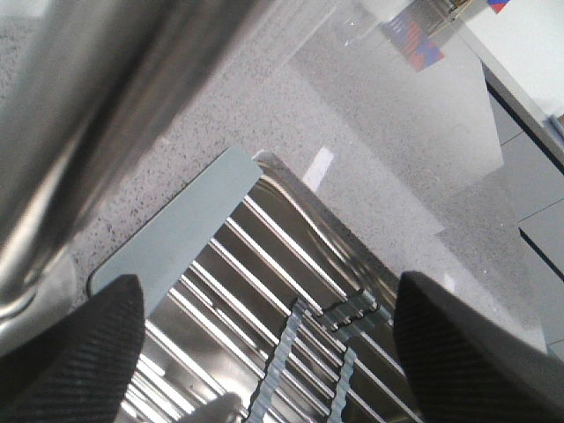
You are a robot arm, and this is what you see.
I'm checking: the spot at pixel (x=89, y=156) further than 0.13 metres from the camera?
No.
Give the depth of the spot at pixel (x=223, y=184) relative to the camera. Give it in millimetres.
I'd say 330 millimetres.
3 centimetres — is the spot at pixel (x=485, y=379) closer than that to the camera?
No.
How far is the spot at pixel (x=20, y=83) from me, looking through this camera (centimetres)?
Approximately 7.4 centimetres.
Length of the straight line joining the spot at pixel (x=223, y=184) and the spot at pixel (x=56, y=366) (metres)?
Best guess: 0.262 metres.
